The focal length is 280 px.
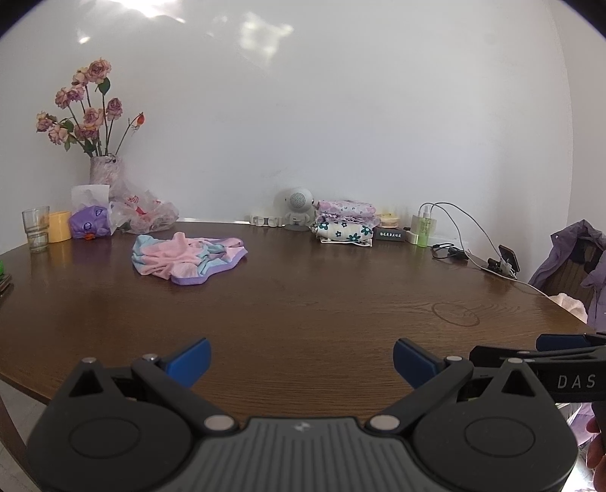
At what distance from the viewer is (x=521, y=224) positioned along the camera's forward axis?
0.907 m

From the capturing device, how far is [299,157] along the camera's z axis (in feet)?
2.751

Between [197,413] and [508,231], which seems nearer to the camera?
[197,413]

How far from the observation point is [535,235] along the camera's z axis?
920 millimetres

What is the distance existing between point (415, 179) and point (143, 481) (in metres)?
0.992

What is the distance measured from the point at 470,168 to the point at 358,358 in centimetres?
93.4

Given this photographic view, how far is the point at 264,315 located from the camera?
327 millimetres

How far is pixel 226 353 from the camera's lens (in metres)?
0.249

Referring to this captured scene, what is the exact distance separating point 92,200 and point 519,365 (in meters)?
0.849

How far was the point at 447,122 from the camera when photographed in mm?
792

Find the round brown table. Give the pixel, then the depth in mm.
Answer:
[303, 303], 368 mm

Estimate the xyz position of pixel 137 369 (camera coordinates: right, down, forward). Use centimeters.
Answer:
(-5.7, 3.3, 8.1)

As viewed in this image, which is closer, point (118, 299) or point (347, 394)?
point (347, 394)

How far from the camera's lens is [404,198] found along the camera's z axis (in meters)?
0.885

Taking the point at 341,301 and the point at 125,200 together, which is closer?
the point at 341,301

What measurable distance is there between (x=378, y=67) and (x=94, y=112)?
3.029ft

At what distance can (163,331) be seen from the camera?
0.880 feet

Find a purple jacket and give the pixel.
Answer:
[556,257]

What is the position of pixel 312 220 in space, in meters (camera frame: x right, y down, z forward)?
(0.030, -0.166, 0.860)

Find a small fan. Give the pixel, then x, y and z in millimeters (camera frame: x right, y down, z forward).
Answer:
(297, 204), at (-17, -205, 821)
